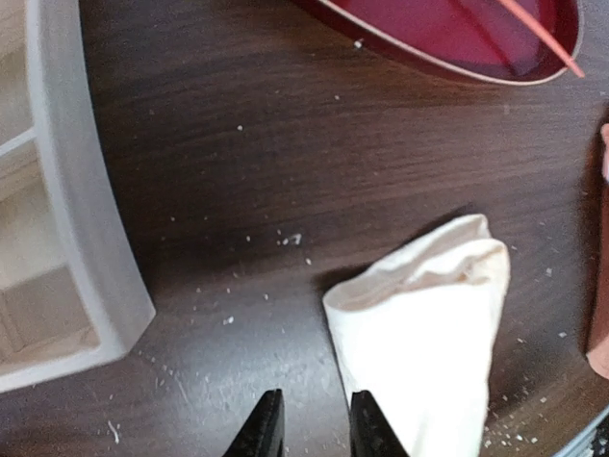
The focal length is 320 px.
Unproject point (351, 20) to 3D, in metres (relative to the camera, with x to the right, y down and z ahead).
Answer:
(0.021, -0.096, 0.128)

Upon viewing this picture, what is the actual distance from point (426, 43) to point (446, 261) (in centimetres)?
12.7

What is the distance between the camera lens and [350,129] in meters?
0.16

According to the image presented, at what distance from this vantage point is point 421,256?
165 mm

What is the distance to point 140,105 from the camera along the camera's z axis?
13.7cm

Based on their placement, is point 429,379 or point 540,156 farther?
point 540,156

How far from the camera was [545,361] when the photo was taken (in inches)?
7.93

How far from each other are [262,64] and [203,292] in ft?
0.38

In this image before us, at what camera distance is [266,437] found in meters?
0.07

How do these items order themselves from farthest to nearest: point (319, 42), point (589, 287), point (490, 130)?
point (589, 287)
point (490, 130)
point (319, 42)

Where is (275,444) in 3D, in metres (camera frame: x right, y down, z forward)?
(-0.008, 0.060, 0.075)

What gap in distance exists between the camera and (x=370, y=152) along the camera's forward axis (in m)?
0.16

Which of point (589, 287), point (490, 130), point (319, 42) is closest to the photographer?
point (319, 42)

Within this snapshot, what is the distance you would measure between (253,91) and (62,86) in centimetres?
9.0

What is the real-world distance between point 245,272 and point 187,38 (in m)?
0.12

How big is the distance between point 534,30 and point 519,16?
1.4 centimetres

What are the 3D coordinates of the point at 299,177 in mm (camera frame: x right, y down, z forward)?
(-2, -24, 154)

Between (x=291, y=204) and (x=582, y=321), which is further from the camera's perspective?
(x=582, y=321)

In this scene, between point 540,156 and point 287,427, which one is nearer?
point 287,427

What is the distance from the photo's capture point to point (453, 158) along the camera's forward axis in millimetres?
170

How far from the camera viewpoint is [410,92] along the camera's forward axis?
0.16 meters

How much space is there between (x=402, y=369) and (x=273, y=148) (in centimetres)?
13.0

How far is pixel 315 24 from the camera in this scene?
0.493ft
